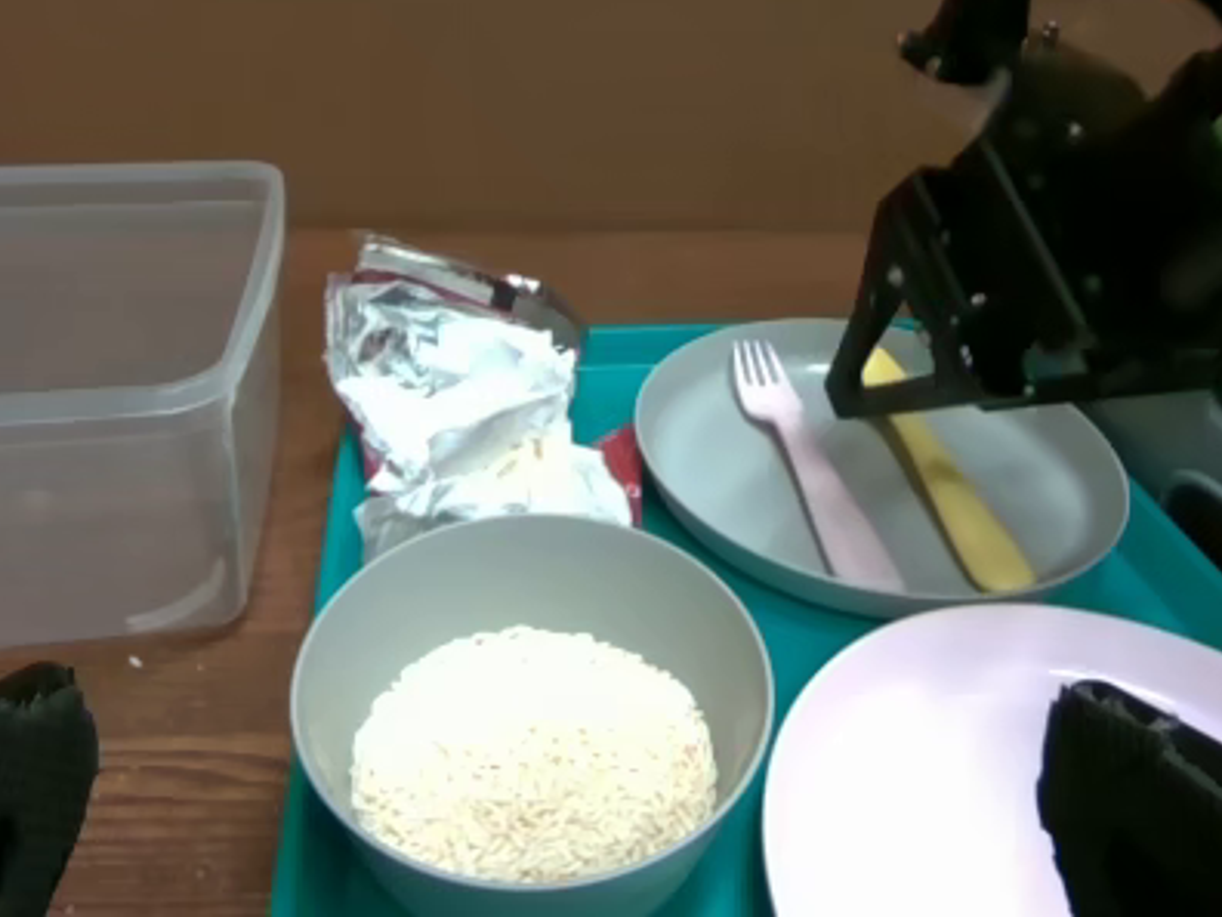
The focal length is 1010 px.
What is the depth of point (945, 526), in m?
0.37
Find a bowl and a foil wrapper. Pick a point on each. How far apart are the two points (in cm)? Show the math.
Bowl: at (544, 572), depth ≈ 30.3 cm
Foil wrapper: at (455, 341), depth ≈ 38.8 cm
Offset in the image plane ≈ 8.1 cm
Depth offset = 38.8 - 30.3 = 8.5 cm
Straight-line distance = √(offset in the image plane² + depth offset²) = √(8.1² + 8.5²) = 11.7 cm
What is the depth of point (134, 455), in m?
0.27
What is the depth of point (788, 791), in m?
0.25
